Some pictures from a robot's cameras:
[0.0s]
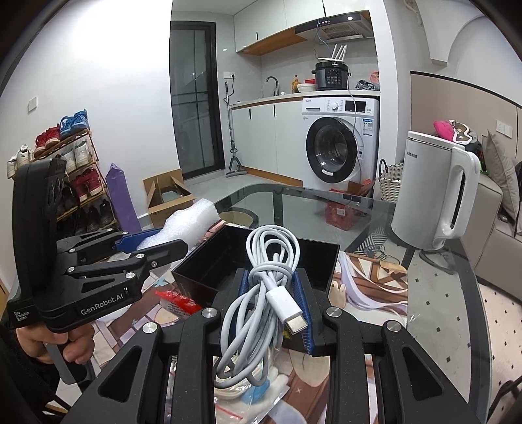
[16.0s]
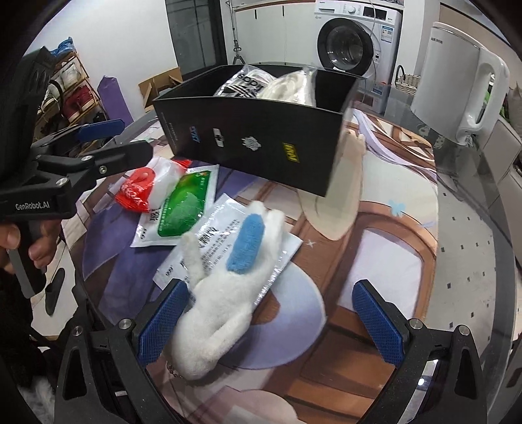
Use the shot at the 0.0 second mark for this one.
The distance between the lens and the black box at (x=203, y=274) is 10.5 inches.
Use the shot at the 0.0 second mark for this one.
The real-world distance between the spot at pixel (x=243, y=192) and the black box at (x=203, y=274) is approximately 17.4 inches.
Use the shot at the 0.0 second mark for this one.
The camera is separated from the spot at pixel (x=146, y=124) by 45.0 inches.
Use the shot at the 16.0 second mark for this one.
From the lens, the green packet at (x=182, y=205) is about 6.0 inches away.
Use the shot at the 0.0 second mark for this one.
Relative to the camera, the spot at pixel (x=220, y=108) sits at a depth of 81.5 inches.
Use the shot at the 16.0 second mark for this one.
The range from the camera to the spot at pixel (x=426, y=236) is 5.2 inches.
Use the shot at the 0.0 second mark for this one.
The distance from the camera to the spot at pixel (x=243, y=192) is 26.4 inches.
